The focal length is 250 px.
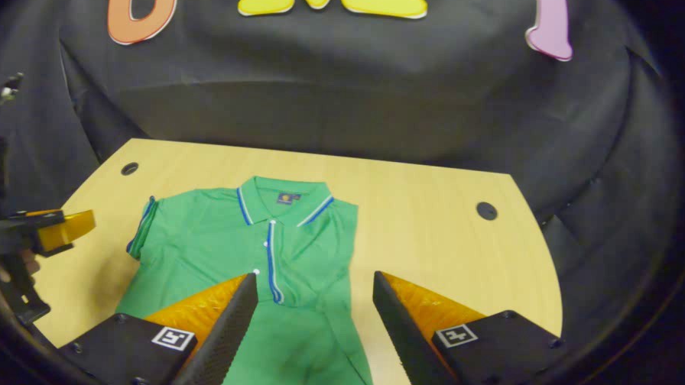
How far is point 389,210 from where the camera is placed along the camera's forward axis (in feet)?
1.46

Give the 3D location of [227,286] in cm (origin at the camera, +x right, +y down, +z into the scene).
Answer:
(-6.4, 6.3, 12.2)

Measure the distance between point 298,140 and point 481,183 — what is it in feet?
1.47

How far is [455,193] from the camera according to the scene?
1.604ft

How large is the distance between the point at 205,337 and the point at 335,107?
0.48 meters

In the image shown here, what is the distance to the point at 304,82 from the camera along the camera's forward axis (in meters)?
0.43

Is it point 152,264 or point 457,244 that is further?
point 457,244

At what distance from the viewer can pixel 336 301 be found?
0.30 metres

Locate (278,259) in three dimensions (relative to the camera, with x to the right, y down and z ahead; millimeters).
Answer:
(-90, 113, 340)

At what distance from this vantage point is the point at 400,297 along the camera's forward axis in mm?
118

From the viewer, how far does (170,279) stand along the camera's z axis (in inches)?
11.30

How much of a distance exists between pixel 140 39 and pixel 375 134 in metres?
0.64

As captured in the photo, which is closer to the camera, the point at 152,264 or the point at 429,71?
the point at 152,264

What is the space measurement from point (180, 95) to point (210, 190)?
28.1 cm

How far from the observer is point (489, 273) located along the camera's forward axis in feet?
1.11

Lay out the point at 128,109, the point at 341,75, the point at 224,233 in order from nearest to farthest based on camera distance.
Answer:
1. the point at 224,233
2. the point at 341,75
3. the point at 128,109

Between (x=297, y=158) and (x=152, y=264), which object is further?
(x=297, y=158)

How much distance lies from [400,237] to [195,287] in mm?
335

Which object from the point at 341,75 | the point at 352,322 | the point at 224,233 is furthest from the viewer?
the point at 341,75

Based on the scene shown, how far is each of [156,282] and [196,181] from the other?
0.26m

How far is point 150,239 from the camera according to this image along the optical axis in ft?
1.08

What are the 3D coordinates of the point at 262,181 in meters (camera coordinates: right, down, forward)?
(-0.156, -0.023, 0.464)

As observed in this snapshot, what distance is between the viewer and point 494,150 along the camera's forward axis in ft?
1.67
